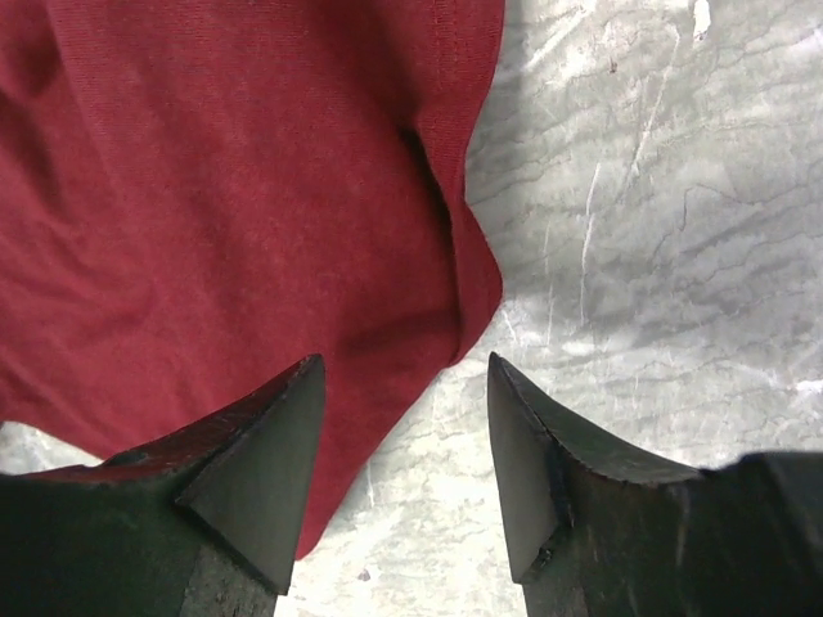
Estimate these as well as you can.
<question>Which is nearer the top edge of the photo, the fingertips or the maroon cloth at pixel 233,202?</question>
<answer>The maroon cloth at pixel 233,202.</answer>
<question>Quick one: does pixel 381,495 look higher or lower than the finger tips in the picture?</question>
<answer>Lower.</answer>
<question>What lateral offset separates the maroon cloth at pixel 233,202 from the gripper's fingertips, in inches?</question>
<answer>Left by 1.9 in.</answer>
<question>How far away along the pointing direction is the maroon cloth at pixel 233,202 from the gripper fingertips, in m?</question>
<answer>Approx. 0.032 m.</answer>
